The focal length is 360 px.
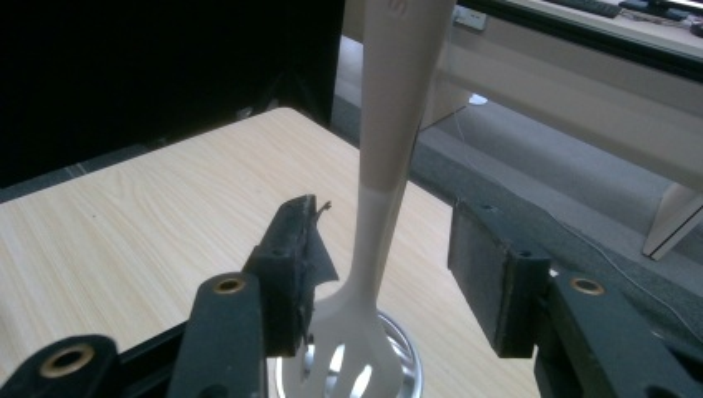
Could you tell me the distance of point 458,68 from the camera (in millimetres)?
1657

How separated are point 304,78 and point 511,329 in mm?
1429

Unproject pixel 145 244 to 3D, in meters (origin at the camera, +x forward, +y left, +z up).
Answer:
(0.440, 0.252, -0.056)

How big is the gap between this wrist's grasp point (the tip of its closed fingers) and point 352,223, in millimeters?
400

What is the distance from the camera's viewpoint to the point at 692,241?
1.593 m

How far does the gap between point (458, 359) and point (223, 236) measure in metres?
0.316

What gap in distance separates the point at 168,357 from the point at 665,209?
209.6cm

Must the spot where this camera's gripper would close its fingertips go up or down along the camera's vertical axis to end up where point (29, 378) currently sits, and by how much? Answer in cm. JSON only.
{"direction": "down", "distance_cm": 1.8}

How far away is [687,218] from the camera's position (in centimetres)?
133.8

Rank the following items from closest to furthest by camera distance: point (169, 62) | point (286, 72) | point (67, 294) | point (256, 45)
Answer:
point (67, 294)
point (169, 62)
point (256, 45)
point (286, 72)

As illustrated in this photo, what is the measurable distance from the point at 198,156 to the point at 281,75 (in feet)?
2.755

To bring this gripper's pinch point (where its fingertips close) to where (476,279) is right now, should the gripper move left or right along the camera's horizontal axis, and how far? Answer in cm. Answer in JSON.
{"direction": "right", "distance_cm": 2.2}

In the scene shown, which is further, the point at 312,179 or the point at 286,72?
the point at 286,72

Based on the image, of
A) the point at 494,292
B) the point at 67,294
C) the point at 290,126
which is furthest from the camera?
the point at 290,126

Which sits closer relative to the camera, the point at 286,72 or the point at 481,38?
the point at 286,72

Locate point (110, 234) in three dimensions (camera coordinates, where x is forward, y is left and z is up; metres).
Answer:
(0.444, 0.299, -0.045)

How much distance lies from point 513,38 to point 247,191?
1.371m

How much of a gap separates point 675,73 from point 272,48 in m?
1.116

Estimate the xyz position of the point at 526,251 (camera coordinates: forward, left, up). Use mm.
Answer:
(74, -36, -11)

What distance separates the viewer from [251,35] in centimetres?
112.2

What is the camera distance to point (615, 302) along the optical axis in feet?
0.205

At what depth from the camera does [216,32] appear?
40.13 inches

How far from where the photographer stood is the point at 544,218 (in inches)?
62.85

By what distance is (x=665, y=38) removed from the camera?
2.837 ft

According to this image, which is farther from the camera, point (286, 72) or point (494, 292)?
point (286, 72)

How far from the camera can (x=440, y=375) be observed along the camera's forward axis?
0.368 metres

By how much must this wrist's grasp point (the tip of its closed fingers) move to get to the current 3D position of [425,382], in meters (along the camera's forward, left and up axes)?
(0.249, -0.066, -0.178)
